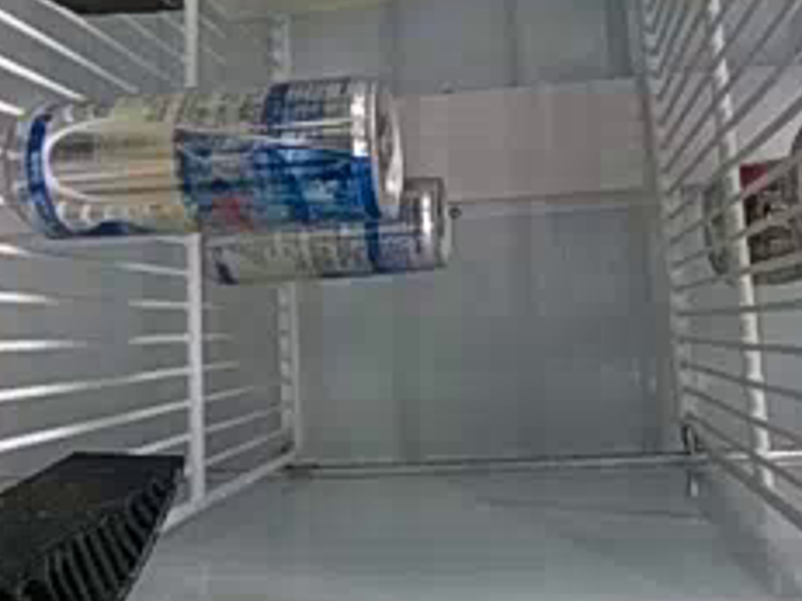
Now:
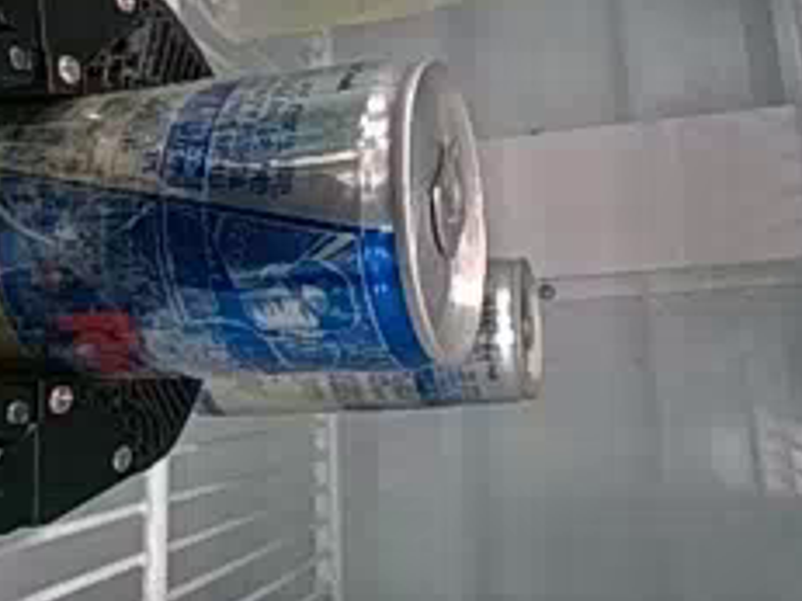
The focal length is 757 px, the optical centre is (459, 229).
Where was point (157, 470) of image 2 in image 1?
[197, 312]
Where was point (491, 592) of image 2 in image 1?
[412, 429]
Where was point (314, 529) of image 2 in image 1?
[280, 385]
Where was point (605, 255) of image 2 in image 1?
[499, 184]
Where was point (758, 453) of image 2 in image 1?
[603, 325]
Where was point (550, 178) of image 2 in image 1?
[459, 127]
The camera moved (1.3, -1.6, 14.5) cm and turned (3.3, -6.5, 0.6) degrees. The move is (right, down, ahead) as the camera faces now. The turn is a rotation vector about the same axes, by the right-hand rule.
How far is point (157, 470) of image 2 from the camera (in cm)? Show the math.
In image 1: (197, 312)
Lens distortion: small
Without the rotation = (197, 312) rotated by (-3.3, 6.5, -0.6) degrees = (289, 355)
Disparity in x = 289 − 157 = 132 px
Pixels from centre = 289 − 459 = -170 px
Depth = (focal length × move right − pixels from centre × move ahead) ÷ disparity = (757 × 1.3 − (-170) × 14.5) ÷ 132 = (984.1 − (-2465)) ÷ 132 = 3449.1 ÷ 132 = 26.1 cm
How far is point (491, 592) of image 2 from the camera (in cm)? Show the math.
In image 1: (412, 429)
Lens distortion: small
Without the rotation = (412, 429) rotated by (-3.3, 6.5, -0.6) degrees = (500, 476)
Disparity in y = 476 − 592 = -116 px
Pixels from centre = 476 − 229 = 247 px
Depth = (focal length × move down − pixels from centre × move ahead) ÷ disparity = (757 × (-1.6) − 247 × 14.5) ÷ (-116) = (-1211.2 − 3581.5) ÷ (-116) = -4792.7 ÷ (-116) = 41.3 cm
